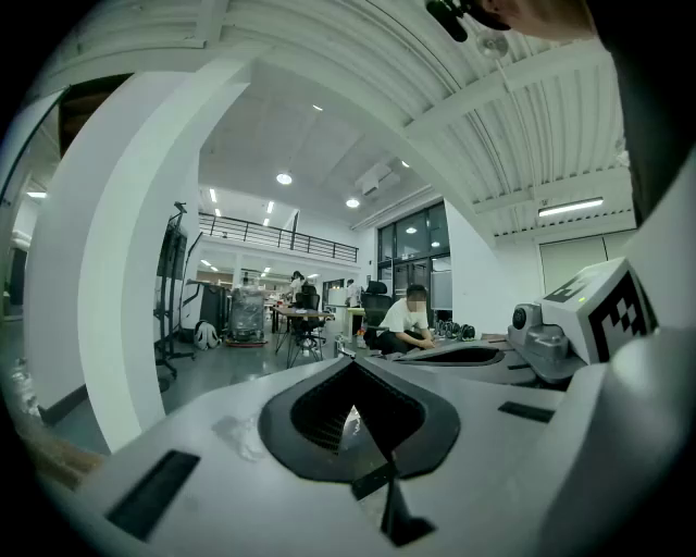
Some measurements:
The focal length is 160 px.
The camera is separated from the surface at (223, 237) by 495 centimeters.
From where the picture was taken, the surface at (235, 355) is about 196 centimeters away.
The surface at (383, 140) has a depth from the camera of 127 centimeters.
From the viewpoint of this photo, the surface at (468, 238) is 405 centimeters away.
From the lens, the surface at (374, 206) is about 670 centimeters away.
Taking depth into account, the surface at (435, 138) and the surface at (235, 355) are 372 centimeters apart.
